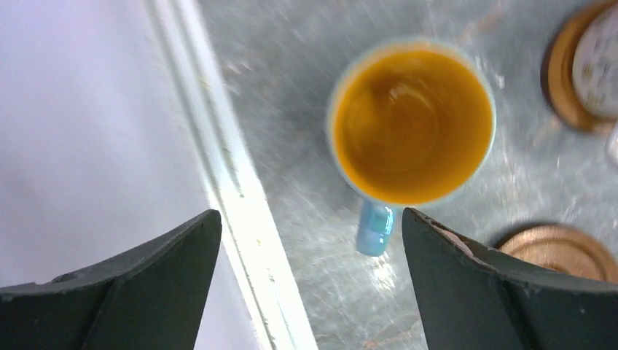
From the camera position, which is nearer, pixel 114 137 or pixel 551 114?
pixel 551 114

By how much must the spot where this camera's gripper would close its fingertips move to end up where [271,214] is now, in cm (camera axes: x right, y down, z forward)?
(-3.9, 1.8, 15.9)

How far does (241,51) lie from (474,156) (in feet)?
0.727

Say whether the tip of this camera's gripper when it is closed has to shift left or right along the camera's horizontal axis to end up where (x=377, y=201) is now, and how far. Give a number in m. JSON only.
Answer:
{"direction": "right", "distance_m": 0.034}

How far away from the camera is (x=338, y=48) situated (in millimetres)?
276

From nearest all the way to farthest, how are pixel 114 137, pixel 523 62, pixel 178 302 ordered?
pixel 178 302 < pixel 523 62 < pixel 114 137

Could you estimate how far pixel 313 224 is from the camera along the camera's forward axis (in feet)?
0.997

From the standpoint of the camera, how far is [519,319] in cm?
6.4

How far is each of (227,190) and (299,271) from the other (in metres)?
0.109

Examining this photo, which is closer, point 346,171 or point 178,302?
point 178,302

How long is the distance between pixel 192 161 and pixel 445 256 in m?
0.279

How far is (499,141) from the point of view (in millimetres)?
269

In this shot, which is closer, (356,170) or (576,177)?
(356,170)

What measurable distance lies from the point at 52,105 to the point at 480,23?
40.5 cm

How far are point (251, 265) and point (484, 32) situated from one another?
302 mm

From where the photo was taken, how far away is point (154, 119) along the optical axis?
303 mm

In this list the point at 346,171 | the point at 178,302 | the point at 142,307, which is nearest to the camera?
the point at 142,307

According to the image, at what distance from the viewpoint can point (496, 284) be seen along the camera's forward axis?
0.071 meters

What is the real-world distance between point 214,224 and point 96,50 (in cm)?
26.9

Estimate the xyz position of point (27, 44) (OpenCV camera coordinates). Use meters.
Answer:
(-0.281, -0.129, 0.307)

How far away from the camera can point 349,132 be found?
0.272 metres

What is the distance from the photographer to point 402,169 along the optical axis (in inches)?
10.90

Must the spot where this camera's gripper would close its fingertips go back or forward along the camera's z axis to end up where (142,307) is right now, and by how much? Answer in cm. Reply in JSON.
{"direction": "back", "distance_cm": 6.8}

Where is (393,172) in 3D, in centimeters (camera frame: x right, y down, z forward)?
(7.0, -0.3, 27.8)

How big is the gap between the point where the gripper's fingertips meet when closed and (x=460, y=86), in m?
0.102

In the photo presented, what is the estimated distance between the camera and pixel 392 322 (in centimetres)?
30.8

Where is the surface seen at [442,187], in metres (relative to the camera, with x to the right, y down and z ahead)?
(0.068, 0.006, 0.165)
